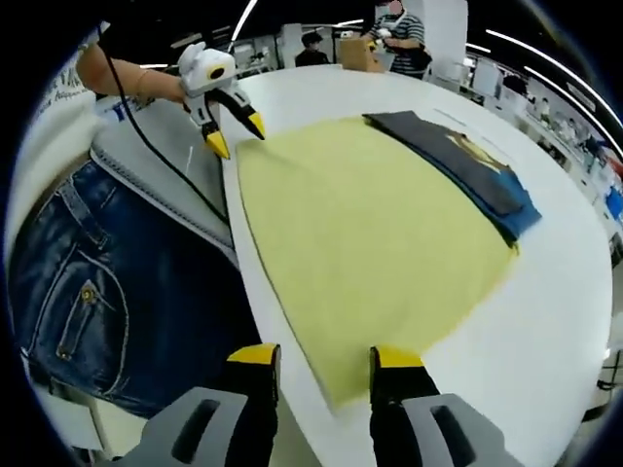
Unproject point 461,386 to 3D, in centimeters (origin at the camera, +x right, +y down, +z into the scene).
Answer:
(10.2, 9.9, 10.0)

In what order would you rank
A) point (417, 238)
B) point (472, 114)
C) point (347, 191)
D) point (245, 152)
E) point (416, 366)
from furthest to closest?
1. point (472, 114)
2. point (245, 152)
3. point (347, 191)
4. point (417, 238)
5. point (416, 366)

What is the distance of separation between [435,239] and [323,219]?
0.350ft

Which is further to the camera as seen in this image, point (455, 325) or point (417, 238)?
point (417, 238)

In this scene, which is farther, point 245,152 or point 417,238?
point 245,152

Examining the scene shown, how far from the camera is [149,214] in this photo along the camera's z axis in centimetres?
12.1

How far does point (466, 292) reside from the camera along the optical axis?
0.453 feet

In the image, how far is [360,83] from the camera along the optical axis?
0.587 meters

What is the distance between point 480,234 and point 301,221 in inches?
7.28

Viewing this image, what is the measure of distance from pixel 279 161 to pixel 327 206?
0.113 meters

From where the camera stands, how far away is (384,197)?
0.664 feet

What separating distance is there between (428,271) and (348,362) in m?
0.095

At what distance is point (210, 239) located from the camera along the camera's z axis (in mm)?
185

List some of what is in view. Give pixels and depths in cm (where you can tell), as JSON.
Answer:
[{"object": "large yellow cloth", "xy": [370, 233], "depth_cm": 17.9}, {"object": "white table", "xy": [555, 350]}, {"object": "black cable", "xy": [156, 146]}]

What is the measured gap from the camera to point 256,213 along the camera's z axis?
0.677 ft

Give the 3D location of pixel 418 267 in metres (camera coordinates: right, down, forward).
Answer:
(0.079, 0.014, 0.156)

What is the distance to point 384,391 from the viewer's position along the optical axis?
6.4cm

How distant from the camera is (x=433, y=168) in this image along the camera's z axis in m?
0.228
